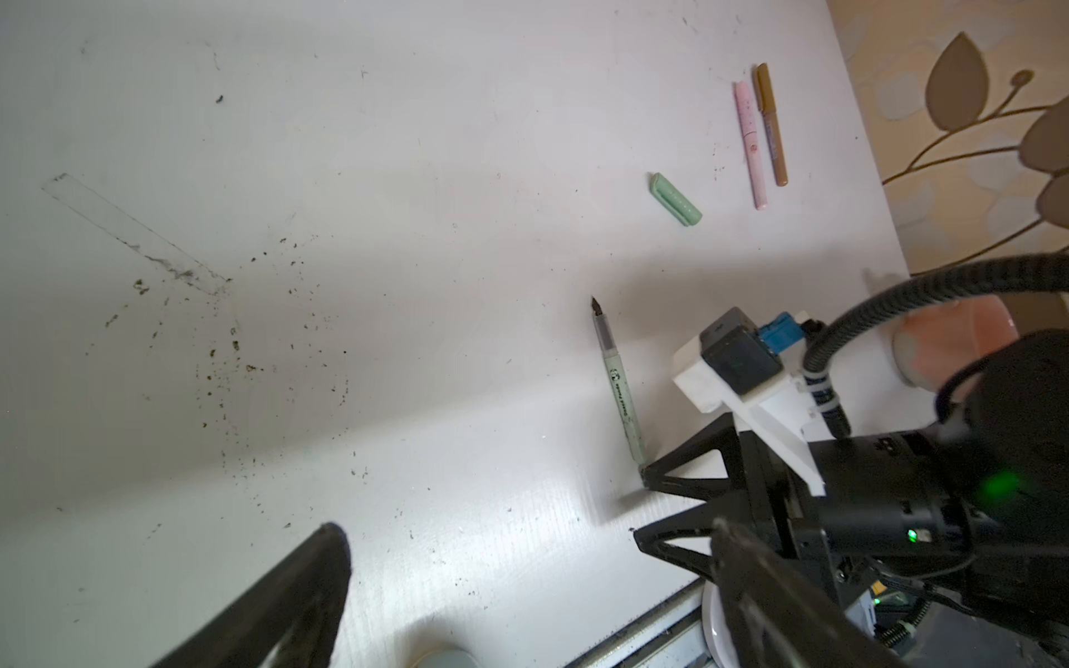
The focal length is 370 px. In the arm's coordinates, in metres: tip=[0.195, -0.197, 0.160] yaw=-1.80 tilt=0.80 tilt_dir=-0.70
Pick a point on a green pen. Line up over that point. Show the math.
Green pen: at (618, 381)
Going straight down, the gripper lands at: (425, 477)
Gap right in the image: about 0.143 m
Gap up in the image: about 0.059 m
Image right, in the arm's axes = (cos(yaw), sin(yaw)) = (cos(-1.80), sin(-1.80)) = (-0.227, -0.974)
Image up, in the arm's axes = (-sin(yaw), cos(yaw)) = (0.974, -0.227)
Move = gap right * image right + gap up * image up = 0.143 * (-0.227, -0.974) + 0.059 * (0.974, -0.227) = (0.025, -0.153) m
Target = tip + move = (0.195, -0.197) + (0.025, -0.153) = (0.220, -0.350) m
Length of the move = sqrt(0.025^2 + (-0.153)^2) = 0.155 m
Lined up before the move (within 0.02 m)? 0.155 >= 0.02, so no
